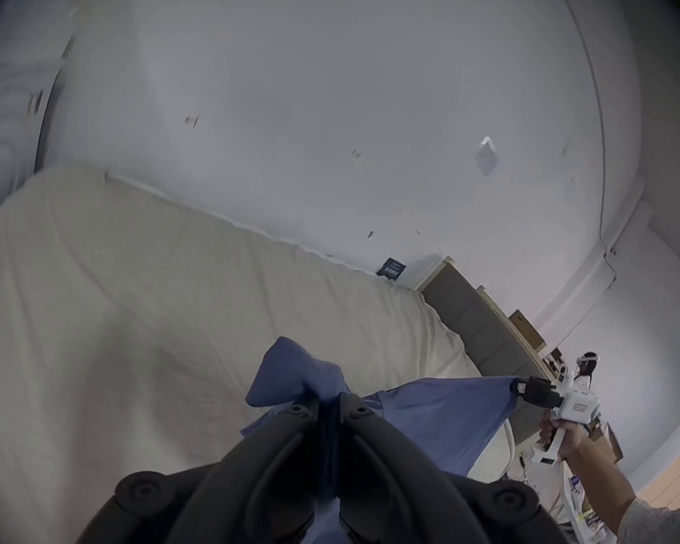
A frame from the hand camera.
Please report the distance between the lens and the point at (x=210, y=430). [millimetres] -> Its depth is about 299 millimetres.
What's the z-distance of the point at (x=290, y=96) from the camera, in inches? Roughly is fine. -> Close to 30 inches.
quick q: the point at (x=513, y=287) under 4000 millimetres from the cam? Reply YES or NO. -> YES.
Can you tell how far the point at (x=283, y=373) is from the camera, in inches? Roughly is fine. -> Somewhere near 4 inches.
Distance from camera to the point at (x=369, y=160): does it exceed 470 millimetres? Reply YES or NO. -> YES.
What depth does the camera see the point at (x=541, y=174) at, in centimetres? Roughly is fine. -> Depth: 145 centimetres.
